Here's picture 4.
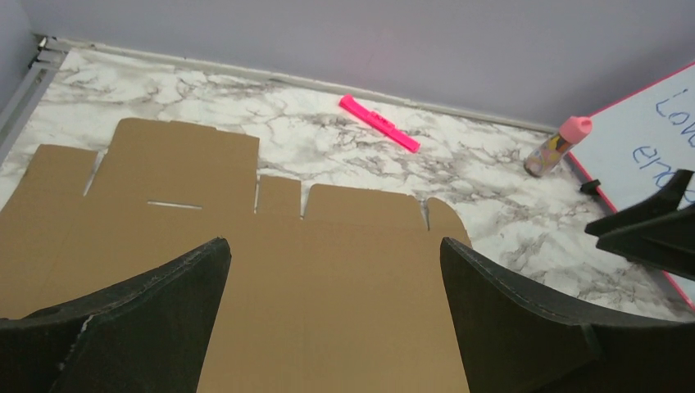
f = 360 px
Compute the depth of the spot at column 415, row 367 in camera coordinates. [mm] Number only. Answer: 384
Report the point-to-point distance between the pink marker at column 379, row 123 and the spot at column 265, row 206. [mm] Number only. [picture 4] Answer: 268
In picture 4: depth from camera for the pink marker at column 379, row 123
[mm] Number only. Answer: 614
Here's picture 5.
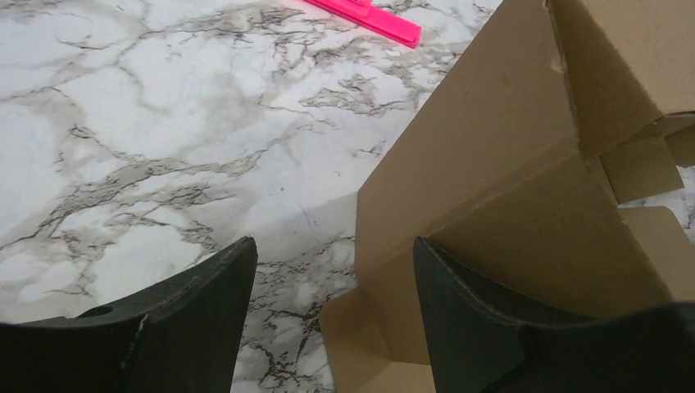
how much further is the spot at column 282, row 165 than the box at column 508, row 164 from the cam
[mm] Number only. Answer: 149
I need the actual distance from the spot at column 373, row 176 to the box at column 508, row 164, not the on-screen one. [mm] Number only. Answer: 135
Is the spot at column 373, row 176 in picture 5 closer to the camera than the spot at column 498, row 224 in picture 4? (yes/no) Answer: Yes
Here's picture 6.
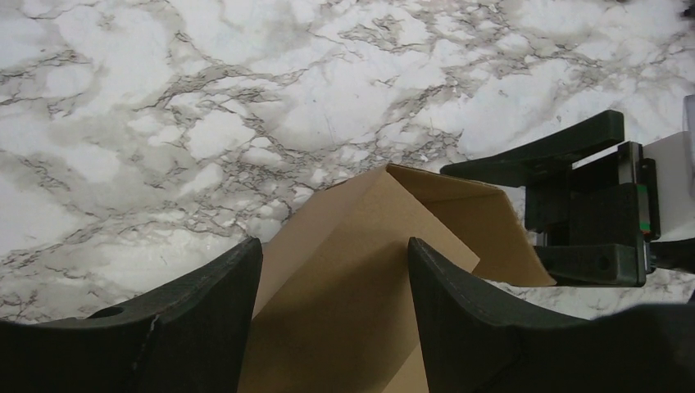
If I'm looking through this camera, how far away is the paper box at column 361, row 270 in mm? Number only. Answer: 148
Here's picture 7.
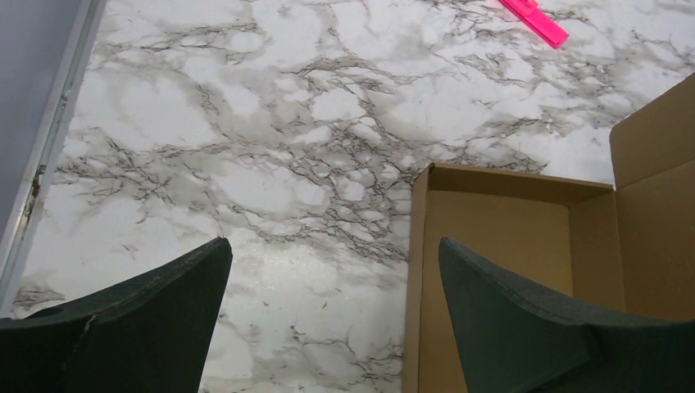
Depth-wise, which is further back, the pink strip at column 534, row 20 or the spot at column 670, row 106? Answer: pink strip at column 534, row 20
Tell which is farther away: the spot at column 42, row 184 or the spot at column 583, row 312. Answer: spot at column 42, row 184
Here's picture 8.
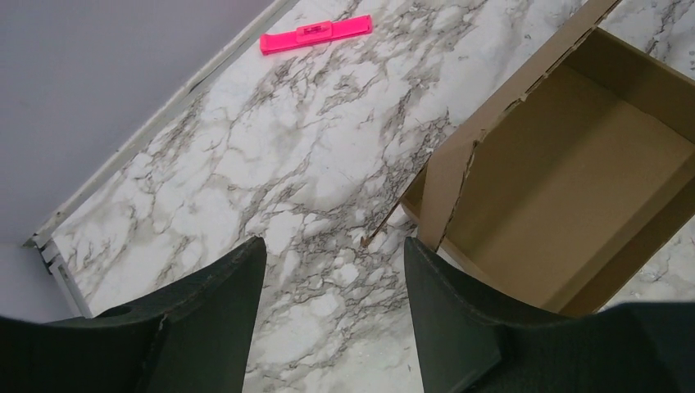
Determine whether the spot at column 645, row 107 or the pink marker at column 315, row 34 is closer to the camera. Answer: spot at column 645, row 107
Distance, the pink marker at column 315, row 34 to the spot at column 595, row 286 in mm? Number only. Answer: 443
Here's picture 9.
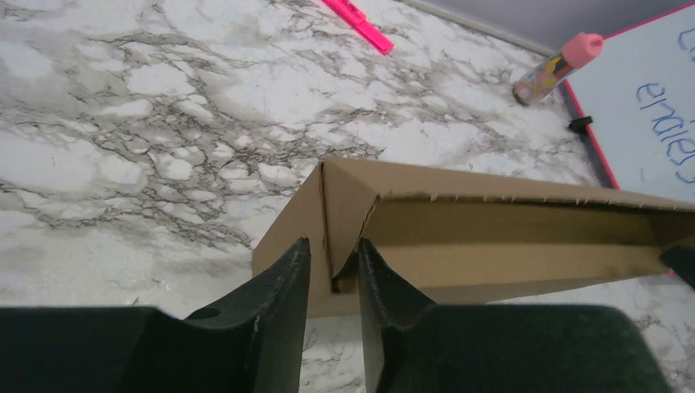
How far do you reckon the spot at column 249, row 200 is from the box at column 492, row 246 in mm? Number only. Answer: 222
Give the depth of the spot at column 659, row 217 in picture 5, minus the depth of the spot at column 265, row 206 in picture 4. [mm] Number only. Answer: -103
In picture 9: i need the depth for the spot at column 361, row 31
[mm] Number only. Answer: 488
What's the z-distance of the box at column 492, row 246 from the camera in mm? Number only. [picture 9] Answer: 203
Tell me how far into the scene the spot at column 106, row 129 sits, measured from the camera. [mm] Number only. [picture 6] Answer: 297
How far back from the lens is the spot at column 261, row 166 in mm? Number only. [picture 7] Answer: 363
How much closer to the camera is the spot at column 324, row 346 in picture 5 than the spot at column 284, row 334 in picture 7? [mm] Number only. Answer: 112
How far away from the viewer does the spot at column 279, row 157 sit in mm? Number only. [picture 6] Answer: 331
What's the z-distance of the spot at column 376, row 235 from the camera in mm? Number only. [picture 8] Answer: 407
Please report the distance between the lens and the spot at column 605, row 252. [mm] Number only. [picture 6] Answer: 196
